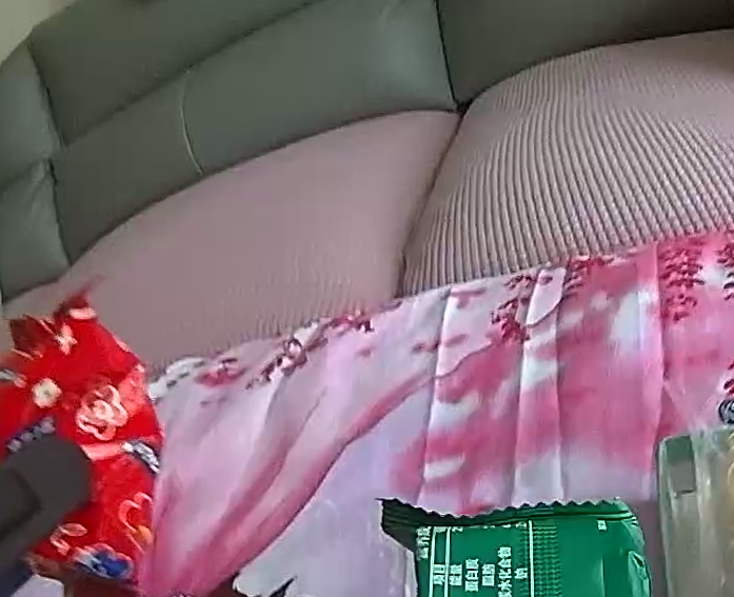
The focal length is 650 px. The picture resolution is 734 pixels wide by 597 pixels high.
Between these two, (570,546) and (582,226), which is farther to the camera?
(582,226)

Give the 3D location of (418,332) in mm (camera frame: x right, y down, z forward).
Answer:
(30, 20, 380)

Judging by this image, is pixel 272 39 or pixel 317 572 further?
pixel 272 39

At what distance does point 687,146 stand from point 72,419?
17.72 inches

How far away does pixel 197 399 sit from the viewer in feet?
1.396

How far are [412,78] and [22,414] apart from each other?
0.880 m

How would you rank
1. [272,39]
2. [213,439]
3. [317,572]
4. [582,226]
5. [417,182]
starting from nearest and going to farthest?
[317,572] → [213,439] → [582,226] → [417,182] → [272,39]

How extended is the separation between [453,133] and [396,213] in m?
0.285

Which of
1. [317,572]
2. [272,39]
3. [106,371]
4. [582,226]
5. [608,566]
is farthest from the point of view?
[272,39]

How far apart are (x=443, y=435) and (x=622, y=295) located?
0.396 feet

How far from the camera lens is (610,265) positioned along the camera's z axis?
1.161 ft

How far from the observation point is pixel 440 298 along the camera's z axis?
15.98 inches

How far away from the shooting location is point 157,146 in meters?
1.053

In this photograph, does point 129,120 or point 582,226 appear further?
point 129,120

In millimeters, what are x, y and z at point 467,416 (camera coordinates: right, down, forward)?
(47, 56, 299)

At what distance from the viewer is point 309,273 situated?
0.566 m

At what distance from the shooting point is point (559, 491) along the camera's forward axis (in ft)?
0.789

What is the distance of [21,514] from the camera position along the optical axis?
11.6cm

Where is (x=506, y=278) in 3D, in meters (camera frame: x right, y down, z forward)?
(0.086, -0.013, 0.401)

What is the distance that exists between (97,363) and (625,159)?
0.423 m

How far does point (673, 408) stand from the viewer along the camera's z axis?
9.70 inches

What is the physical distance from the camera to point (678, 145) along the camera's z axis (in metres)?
0.450

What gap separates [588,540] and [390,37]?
944mm
